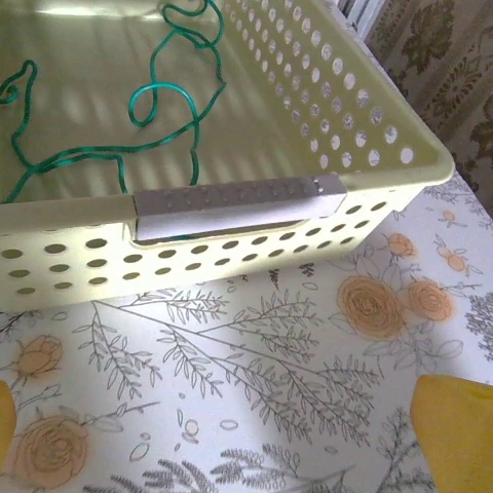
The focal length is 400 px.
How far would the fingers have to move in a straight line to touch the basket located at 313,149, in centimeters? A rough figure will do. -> 21
